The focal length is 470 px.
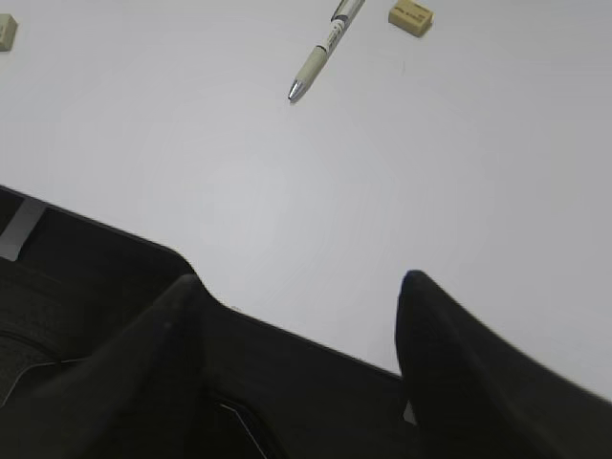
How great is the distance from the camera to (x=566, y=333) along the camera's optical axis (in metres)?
0.300

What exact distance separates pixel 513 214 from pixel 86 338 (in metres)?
0.968

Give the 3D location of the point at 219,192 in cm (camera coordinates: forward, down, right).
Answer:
(34.8, -1.4, -6.6)

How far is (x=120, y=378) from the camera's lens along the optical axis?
0.246 ft

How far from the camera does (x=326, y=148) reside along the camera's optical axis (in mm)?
359

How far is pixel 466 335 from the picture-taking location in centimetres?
8.7

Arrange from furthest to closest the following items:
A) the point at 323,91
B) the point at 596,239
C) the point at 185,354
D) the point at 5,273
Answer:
the point at 5,273, the point at 323,91, the point at 596,239, the point at 185,354

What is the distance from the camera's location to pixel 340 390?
100.2 centimetres

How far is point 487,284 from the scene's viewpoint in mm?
314

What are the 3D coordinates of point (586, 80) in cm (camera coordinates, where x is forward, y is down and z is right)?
(37.5, -10.4, 22.1)

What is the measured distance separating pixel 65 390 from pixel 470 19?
0.422 meters

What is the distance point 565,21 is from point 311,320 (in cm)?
33.0

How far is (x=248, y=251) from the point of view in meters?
0.329

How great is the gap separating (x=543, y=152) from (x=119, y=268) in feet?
3.193

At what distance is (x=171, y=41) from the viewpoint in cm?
40.6

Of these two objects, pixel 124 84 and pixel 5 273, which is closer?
pixel 124 84

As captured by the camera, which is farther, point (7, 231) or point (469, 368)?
point (7, 231)

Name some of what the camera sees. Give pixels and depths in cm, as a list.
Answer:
- eraser (411, 15): 39.3 cm
- white pen (325, 50): 38.7 cm
